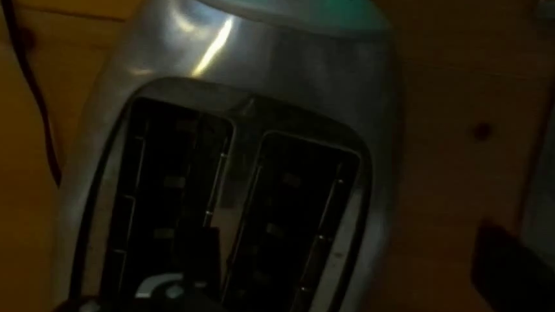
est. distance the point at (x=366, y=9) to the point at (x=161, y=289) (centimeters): 13.5
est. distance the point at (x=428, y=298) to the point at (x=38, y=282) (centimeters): 33.1
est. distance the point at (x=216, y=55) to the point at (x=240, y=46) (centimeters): 0.9
